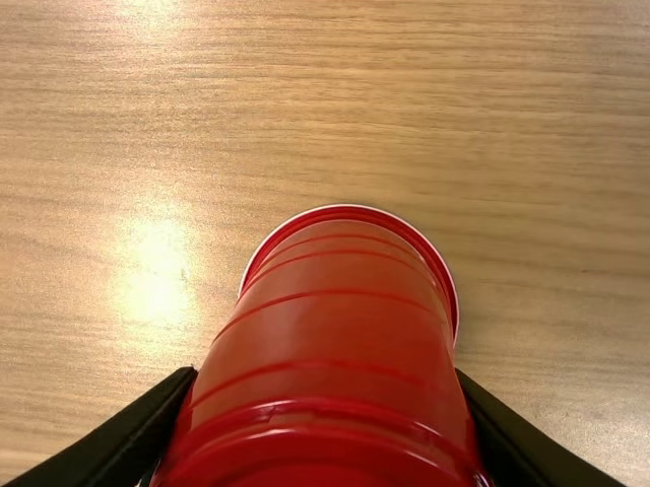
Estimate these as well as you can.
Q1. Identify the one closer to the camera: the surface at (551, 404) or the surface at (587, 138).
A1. The surface at (587, 138) is closer.

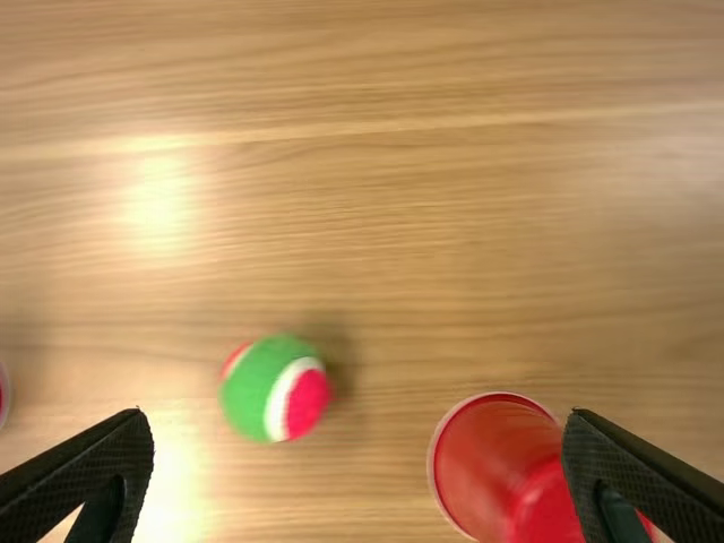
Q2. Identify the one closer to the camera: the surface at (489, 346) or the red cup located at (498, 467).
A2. The red cup located at (498, 467) is closer.

